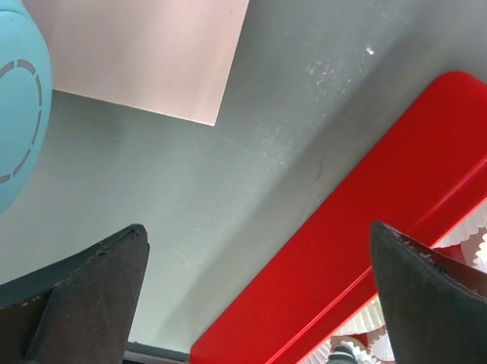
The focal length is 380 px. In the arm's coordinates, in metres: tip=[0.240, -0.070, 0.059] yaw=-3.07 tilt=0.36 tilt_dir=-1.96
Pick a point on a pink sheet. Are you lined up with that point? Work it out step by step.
Pink sheet: pixel (142, 26)
Spot straight below the gripper: (242, 171)
Error right in the picture ~ -0.036 m
Error up in the picture ~ 0.073 m
Picture right, in the arm's axes = (cos(yaw), sin(yaw)) = (cos(-3.07), sin(-3.07)) = (-0.997, -0.072)
Picture up, in the arm's axes = (-sin(yaw), cos(yaw)) = (0.072, -0.997)
Move = error right * picture right + error up * picture up = -0.036 * (-0.997, -0.072) + 0.073 * (0.072, -0.997) = (0.041, -0.070) m
Goal = tip + move = (0.240, -0.070) + (0.041, -0.070) = (0.281, -0.140) m
Distance to move = sqrt(0.041**2 + (-0.070)**2) = 0.081 m
Lined up (within 0.02 m)? 0.081 >= 0.02, so no
